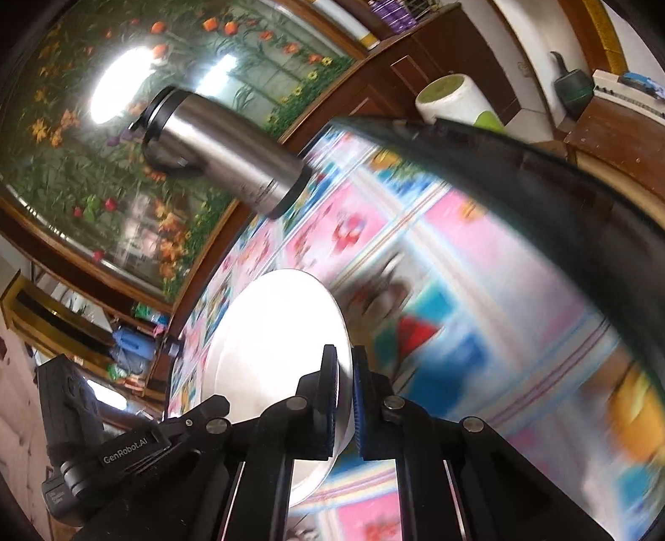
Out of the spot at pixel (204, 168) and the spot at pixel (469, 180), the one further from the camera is the spot at pixel (204, 168).
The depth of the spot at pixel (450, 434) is 6.2 centimeters.
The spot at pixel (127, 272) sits 126.2 centimeters from the camera.
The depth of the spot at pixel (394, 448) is 6.1 centimeters.
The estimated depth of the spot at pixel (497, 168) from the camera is 13.9 centimeters.
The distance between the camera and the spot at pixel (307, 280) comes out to 14.8 centimeters.
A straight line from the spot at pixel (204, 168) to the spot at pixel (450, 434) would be 41.5 centimeters long.
